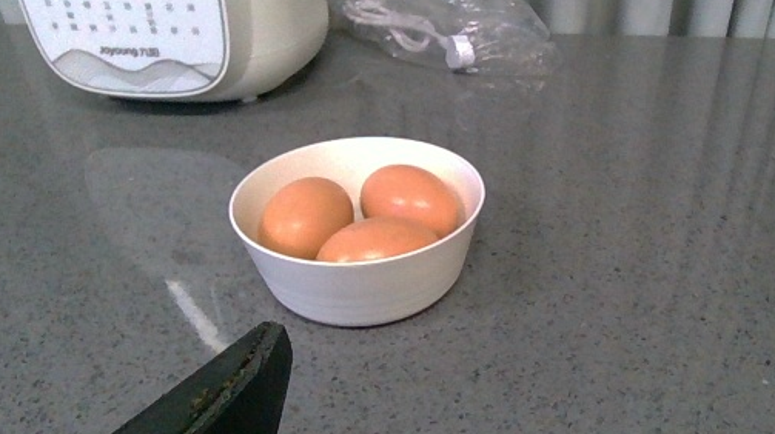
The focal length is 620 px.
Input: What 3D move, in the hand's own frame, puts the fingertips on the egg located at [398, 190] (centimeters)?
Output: The gripper should go 4.9 cm left, 7.7 cm down and 19.3 cm forward.
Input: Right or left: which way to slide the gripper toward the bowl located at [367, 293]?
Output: Should be left.
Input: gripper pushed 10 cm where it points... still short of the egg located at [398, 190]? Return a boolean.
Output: true
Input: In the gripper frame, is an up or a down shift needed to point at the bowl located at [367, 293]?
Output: The gripper should go down.
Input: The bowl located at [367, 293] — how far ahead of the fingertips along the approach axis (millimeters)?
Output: 126 mm or so.
